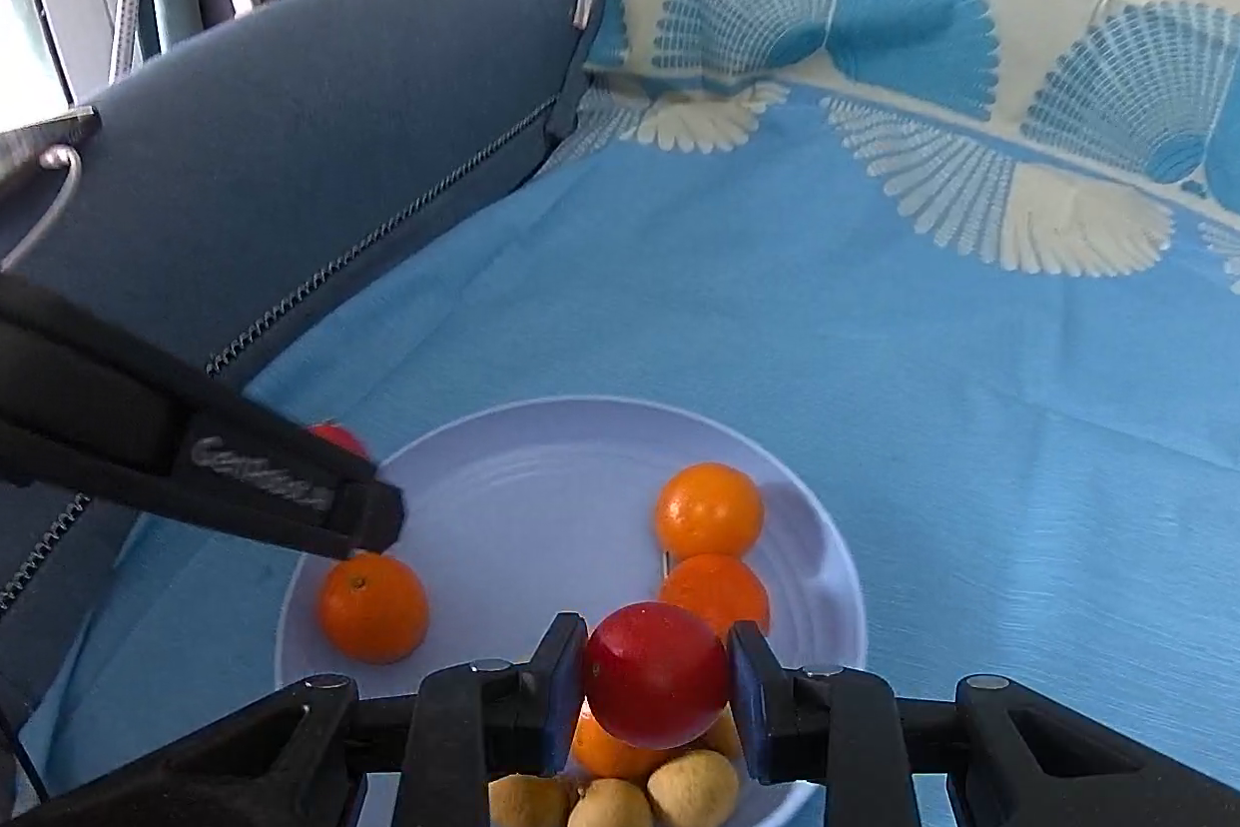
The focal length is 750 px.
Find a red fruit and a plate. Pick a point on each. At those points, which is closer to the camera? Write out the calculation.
Red fruit: pixel (658, 675), depth ≈ 12.5 cm
Plate: pixel (530, 504), depth ≈ 28.3 cm
Comparison: 12.5 < 28.3
Closer: red fruit
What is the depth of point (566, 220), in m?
0.425
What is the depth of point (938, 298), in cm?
36.9
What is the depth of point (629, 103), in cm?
52.7
